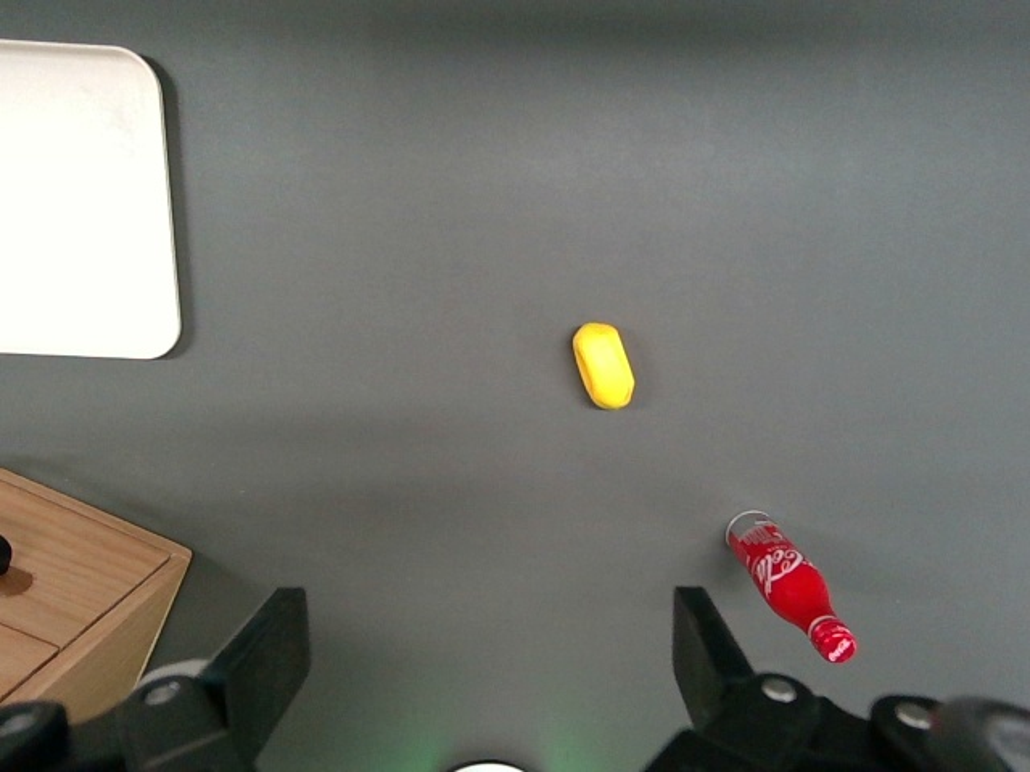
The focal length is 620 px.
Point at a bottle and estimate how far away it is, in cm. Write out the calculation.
Pixel: (792, 586)
Edges: (771, 607), (815, 566)
Span in pixels = √((815 − 771)² + (607 − 566)²) = 60 px
True span ≈ 5.1 cm
Distance from the camera = focal length × true span / span in pixels = 620 × 5.1 / 60 = 52.7 cm
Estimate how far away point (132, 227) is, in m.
0.555
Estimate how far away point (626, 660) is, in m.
0.667
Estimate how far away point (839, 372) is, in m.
0.597
